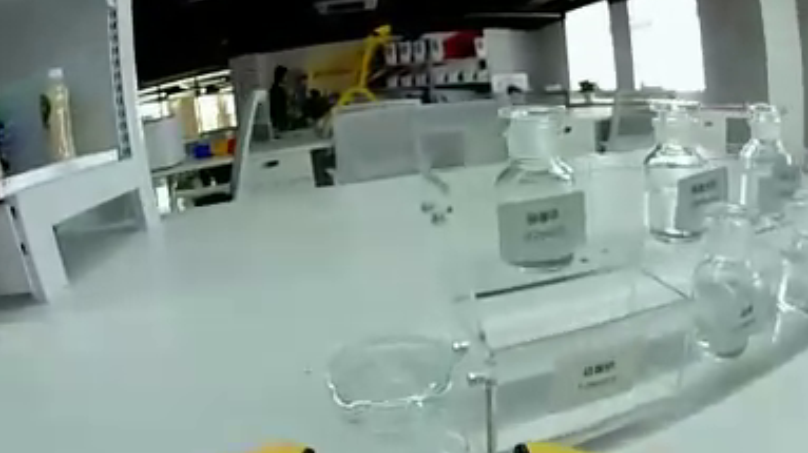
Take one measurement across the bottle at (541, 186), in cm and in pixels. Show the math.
Real size ≈ 8.5 cm
Endpoints: (541, 108), (541, 268)
Size in pixels = 268 - 108 = 160 px
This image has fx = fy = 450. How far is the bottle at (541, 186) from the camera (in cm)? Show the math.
Distance from the camera = focal length · real size / size in pixels = 450 · 8.5 / 160 = 23.9 cm
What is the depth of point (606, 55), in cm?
468.6
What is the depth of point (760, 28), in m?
2.699
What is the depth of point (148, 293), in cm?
44.6
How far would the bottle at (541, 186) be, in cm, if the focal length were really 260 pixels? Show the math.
Distance from the camera = focal length · real size / size in pixels = 260 · 8.5 / 160 = 13.8 cm
